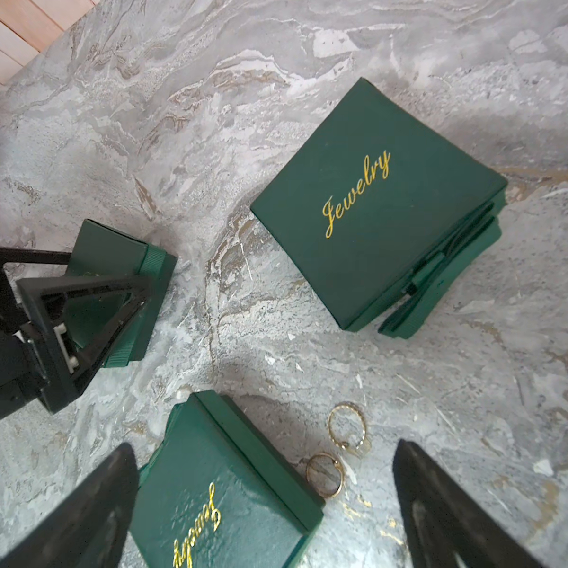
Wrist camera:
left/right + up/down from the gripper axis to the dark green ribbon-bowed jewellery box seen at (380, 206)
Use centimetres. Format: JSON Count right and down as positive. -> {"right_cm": 5, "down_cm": -5}
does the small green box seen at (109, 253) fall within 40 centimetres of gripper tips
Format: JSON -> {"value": true}
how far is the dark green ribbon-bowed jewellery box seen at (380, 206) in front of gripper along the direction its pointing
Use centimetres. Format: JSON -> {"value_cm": 8}
